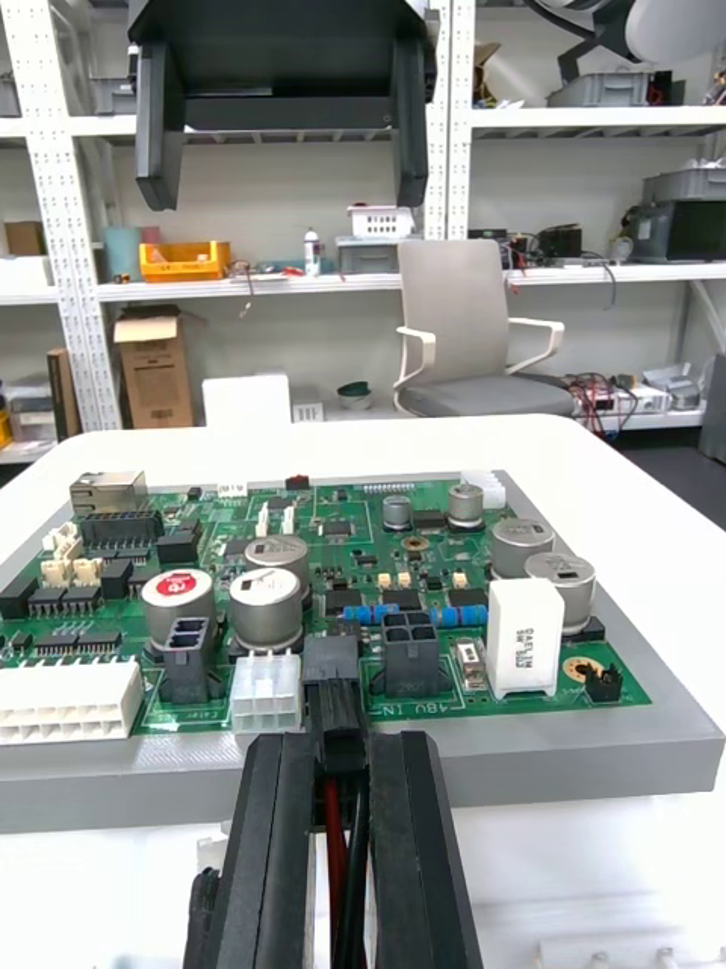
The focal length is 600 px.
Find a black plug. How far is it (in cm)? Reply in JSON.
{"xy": [333, 676], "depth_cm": 12.7}
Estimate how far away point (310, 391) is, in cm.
285.6
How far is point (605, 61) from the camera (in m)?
2.42
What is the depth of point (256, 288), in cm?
233.7
